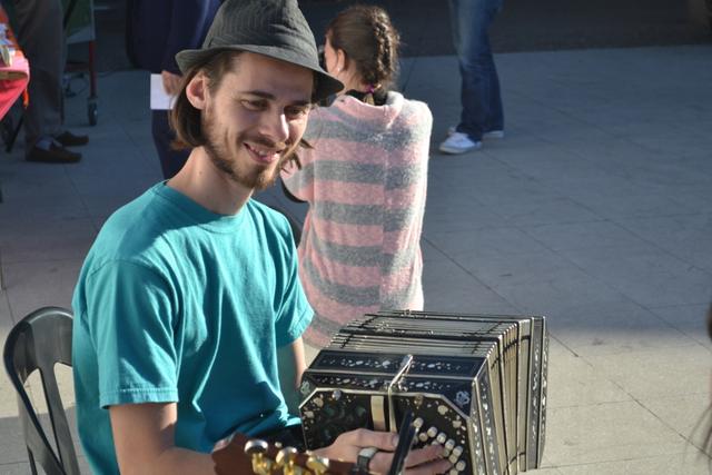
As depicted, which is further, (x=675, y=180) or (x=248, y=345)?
(x=675, y=180)

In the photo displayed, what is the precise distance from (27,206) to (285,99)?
4.71 m

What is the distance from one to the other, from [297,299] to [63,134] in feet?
18.7

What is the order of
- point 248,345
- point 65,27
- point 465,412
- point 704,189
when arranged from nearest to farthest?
1. point 465,412
2. point 248,345
3. point 704,189
4. point 65,27

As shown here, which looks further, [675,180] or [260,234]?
[675,180]

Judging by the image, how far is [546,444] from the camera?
421 cm

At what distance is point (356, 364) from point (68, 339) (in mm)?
831

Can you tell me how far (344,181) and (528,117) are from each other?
5.44m

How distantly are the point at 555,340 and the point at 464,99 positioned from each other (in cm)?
335

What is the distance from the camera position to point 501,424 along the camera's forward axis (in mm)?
2346

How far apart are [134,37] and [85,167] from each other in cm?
229

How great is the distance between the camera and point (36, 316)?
2645mm

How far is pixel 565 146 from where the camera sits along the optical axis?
8188mm

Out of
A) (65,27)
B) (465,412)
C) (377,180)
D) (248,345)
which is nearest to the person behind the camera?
(465,412)

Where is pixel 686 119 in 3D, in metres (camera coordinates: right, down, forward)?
(2.42, -0.86, 8.90)

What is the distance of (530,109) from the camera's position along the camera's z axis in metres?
9.30

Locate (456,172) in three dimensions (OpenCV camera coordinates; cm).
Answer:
(63, -40, 759)

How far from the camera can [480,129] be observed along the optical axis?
8109 millimetres

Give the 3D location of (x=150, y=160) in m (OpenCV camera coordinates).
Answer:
(-1.31, -0.49, 7.76)

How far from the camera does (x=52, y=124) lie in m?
7.82

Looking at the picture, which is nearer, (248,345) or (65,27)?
(248,345)

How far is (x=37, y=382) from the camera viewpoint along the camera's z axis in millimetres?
4672

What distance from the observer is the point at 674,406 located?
4.45m
